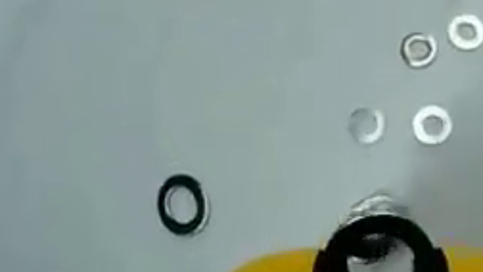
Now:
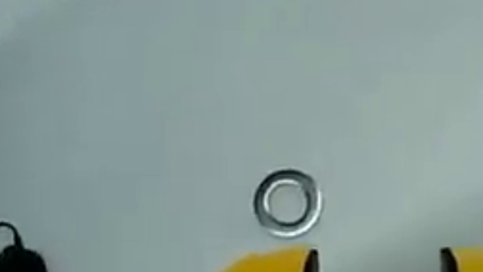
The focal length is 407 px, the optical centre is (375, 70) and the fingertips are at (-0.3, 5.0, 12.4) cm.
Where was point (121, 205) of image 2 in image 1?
[82, 258]
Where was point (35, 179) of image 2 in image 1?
[24, 265]
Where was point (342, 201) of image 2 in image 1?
[222, 188]
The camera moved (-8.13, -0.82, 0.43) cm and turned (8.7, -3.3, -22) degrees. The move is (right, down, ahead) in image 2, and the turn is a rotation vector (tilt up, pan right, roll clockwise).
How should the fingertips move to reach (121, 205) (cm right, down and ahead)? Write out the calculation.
Match in image 1: (82, 258)
Lens distortion: too large to triangulate
Depth ≈ 19.8 cm
Right of the camera ≈ -15.1 cm
Down from the camera ≈ 8.1 cm
From the fingertips = (right, down, depth) - fingertips = (-15.1, 8.1, 19.8) - (-0.3, 5.0, 12.4) = (-14.8, 3.1, 7.4) cm
Between the fingers? no
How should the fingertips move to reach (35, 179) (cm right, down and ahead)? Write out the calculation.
Match in image 1: (24, 265)
Lens distortion: too large to triangulate
Depth ≈ 20.3 cm
Right of the camera ≈ -23.9 cm
Down from the camera ≈ 7.7 cm
From the fingertips = (right, down, depth) - fingertips = (-23.9, 7.7, 20.3) - (-0.3, 5.0, 12.4) = (-23.6, 2.7, 7.9) cm
Between the fingers? no
